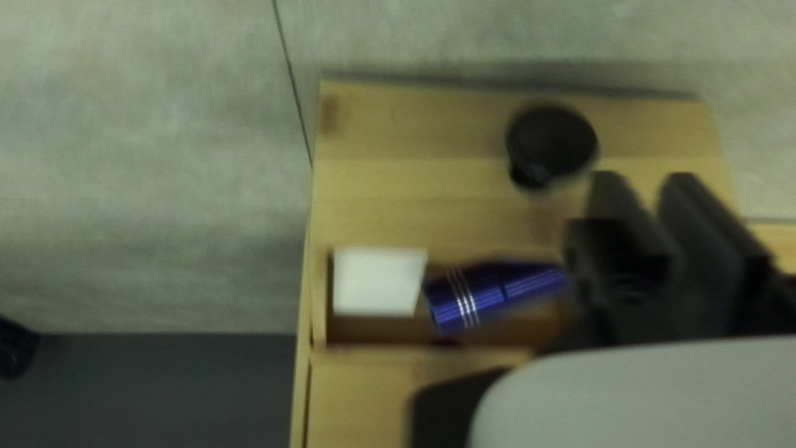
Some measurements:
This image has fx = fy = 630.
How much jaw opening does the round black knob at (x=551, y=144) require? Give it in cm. Around 3.3 centimetres
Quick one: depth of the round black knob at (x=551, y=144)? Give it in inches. Around 8.8 inches
